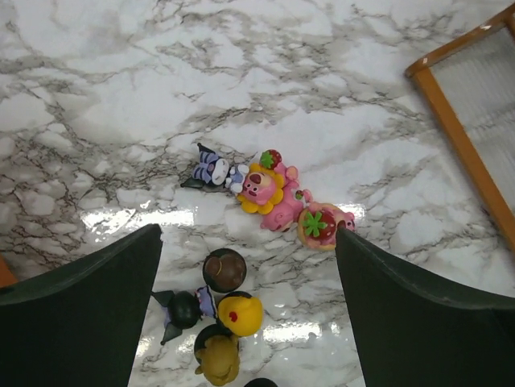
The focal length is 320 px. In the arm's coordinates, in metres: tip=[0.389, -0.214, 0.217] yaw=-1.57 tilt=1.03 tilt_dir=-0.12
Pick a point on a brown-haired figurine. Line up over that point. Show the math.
Brown-haired figurine: pixel (224, 269)
Going straight down, the gripper lands at: (217, 240)
Error right in the picture ≈ 0.003 m
Error up in the picture ≈ -0.026 m
Picture right, in the arm's axes = (cos(yaw), sin(yaw)) = (cos(-1.57), sin(-1.57)) = (0.001, -1.000)
Picture up, in the arm's axes = (-sin(yaw), cos(yaw)) = (1.000, 0.001)
Move = error right × picture right + error up × picture up = 0.003 × (0.001, -1.000) + (-0.026) × (1.000, 0.001) = (-0.026, -0.003) m
Goal = tip + move = (0.389, -0.214) + (-0.026, -0.003) = (0.363, -0.217) m
Distance to move = √((-0.026)² + (-0.003)²) = 0.026 m
Lined up before the move (within 0.02 m)? 0.026 ≥ 0.02, so no
